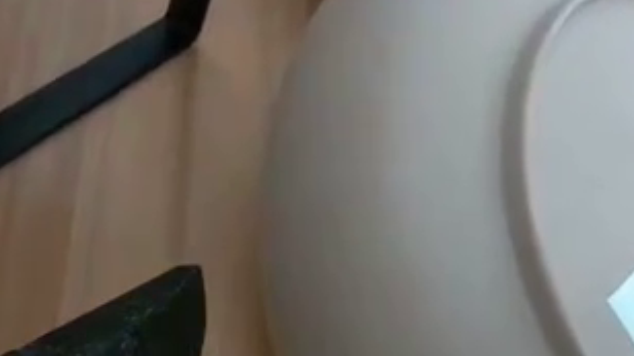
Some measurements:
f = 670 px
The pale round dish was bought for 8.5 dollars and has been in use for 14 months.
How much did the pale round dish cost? The pale round dish cost 8.5 dollars.
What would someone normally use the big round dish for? It is normally used for holding or serving food.
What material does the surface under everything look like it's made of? Wood
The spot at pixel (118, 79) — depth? 16.6cm
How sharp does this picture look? Soft and slightly blurry.
